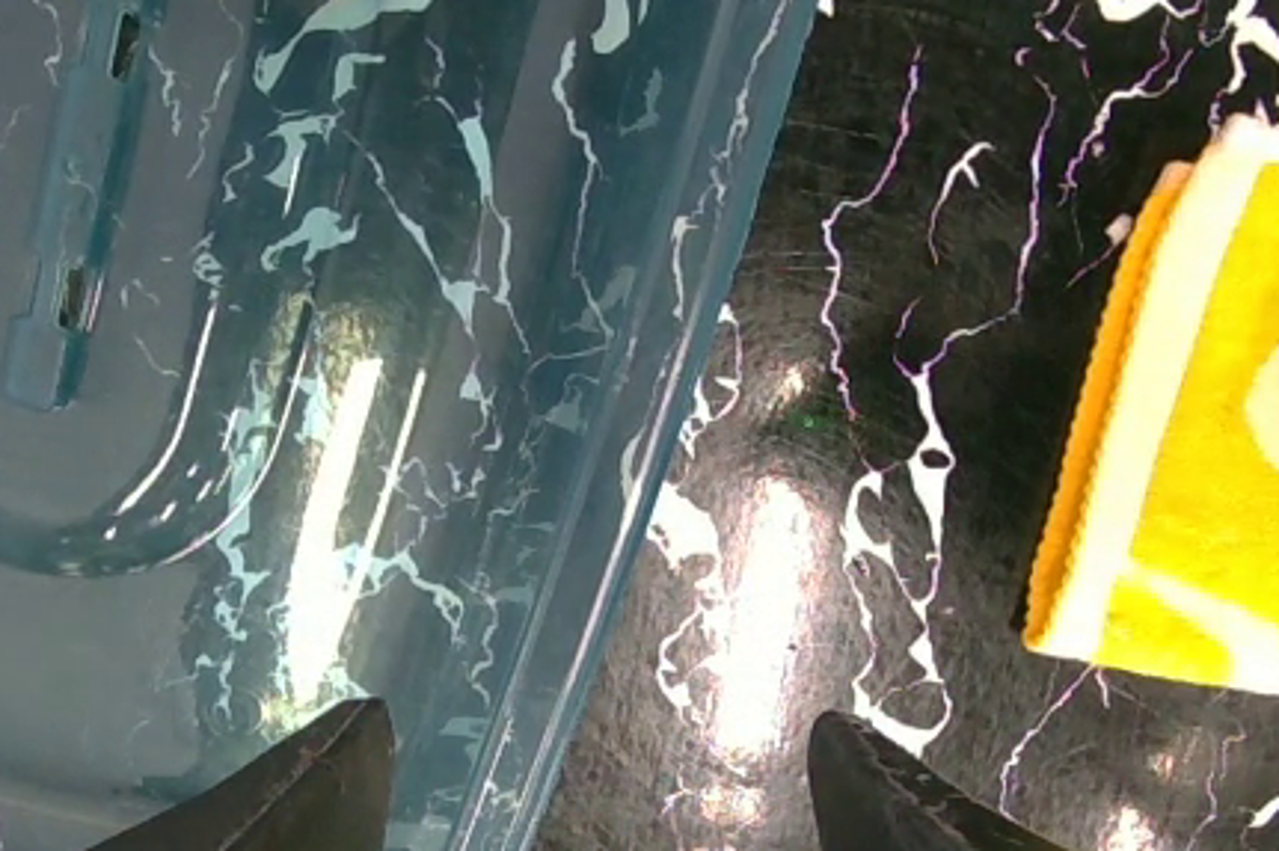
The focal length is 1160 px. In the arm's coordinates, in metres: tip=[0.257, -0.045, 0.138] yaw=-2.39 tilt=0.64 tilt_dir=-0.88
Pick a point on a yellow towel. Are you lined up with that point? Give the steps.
Yellow towel: pixel (1247, 529)
Spot straight below the gripper: (588, 626)
Offset right in the picture: about 0.160 m
Offset up in the picture: about 0.007 m
Picture right, in the arm's axes = (cos(yaw), sin(yaw)) = (cos(-2.39), sin(-2.39)) = (-0.731, -0.683)
Picture up, in the arm's axes = (-sin(yaw), cos(yaw)) = (0.683, -0.731)
Move = offset right * picture right + offset up * picture up = 0.160 * (-0.731, -0.683) + 0.007 * (0.683, -0.731) = (-0.112, -0.114) m
Goal = tip + move = (0.257, -0.045) + (-0.112, -0.114) = (0.145, -0.159) m
Distance to move = sqrt((-0.112)^2 + (-0.114)^2) = 0.160 m
Lined up (within 0.02 m)? 0.160 >= 0.02, so no
